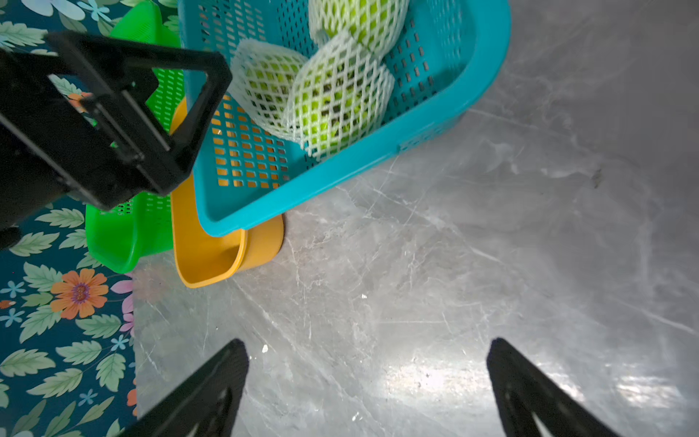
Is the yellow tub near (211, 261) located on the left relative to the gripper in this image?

yes

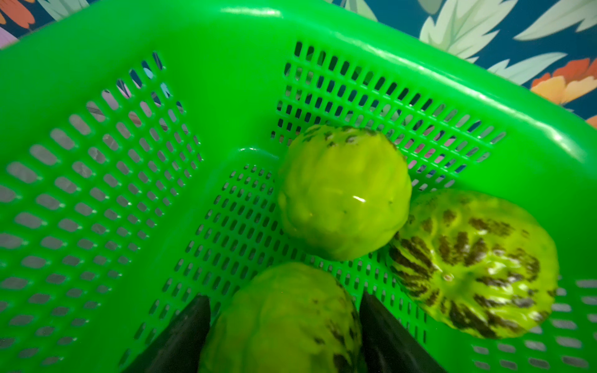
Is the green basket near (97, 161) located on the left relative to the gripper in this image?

yes

